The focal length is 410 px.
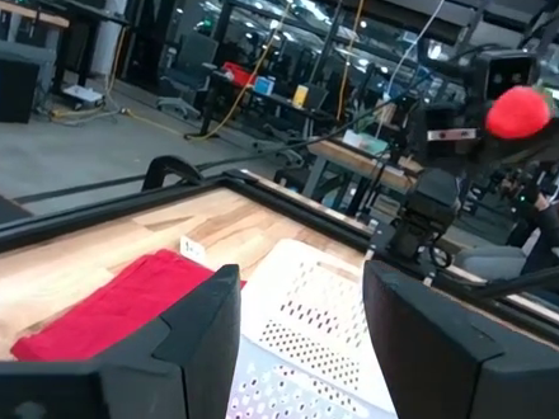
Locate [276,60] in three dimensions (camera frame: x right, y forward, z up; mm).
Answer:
(-45, 4979, 1808)

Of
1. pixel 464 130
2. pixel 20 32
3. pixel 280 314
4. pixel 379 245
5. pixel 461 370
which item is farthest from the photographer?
pixel 20 32

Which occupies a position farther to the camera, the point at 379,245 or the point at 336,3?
the point at 336,3

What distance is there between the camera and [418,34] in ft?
15.957

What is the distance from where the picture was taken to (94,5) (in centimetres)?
377.3

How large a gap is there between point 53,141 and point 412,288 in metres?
3.589

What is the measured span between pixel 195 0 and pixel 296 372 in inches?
218.26

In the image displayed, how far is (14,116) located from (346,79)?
3.339 m

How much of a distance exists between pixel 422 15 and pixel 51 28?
3.998 metres

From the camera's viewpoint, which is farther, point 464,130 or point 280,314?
point 280,314

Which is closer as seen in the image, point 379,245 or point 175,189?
point 175,189

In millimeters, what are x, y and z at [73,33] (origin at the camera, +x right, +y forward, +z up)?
(-1927, 3723, 1640)

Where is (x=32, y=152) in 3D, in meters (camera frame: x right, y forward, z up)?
(-1.742, 2.807, 0.398)

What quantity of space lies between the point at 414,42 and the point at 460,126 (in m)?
4.976

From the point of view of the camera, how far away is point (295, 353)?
0.410 m

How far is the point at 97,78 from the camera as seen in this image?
477.7 cm

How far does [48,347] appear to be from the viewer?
29.5cm

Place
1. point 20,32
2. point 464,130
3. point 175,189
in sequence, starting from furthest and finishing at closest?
point 20,32
point 175,189
point 464,130

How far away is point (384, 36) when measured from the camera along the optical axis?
4847 mm

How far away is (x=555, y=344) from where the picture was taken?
2.360 ft

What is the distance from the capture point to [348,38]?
4.885m

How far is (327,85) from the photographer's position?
16.190 feet

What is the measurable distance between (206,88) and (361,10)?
2.071 m
